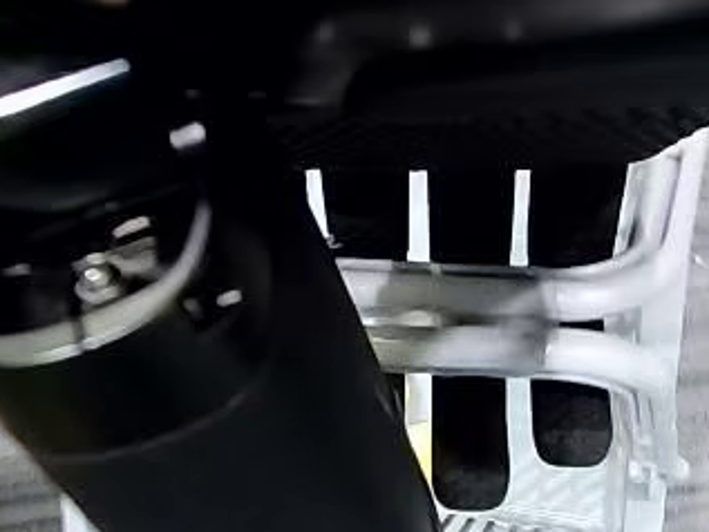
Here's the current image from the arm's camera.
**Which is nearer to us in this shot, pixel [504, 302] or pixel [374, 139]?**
pixel [374, 139]

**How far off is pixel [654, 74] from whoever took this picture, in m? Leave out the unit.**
0.054

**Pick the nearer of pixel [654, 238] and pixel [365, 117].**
pixel [365, 117]

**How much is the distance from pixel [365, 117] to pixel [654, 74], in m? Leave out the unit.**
0.024

